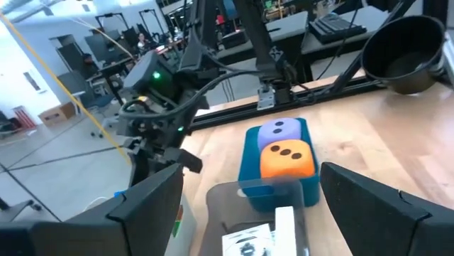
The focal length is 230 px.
Please report the distance between the lens and the purple die @ (281, 129). That's 42.7 centimeters.
Is the orange die @ (286, 156) beyond where the jaws end up after a 13 centimeters advance along their pointing direction? Yes
I need to know whether the blue bin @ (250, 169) is less than 40 centimeters from the hand's fingertips. Yes
The orange die @ (286, 156): left or right of the hand? Should be right.
